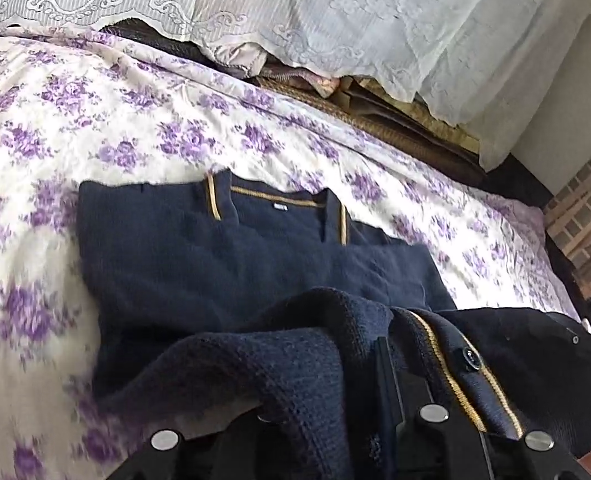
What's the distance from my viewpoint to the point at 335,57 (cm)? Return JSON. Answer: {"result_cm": 57.0}
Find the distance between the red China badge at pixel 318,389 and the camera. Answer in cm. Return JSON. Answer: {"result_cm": null}
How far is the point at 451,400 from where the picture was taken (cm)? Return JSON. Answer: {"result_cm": 13.1}
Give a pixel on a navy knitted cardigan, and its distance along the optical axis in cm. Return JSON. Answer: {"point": [221, 261], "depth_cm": 26.3}
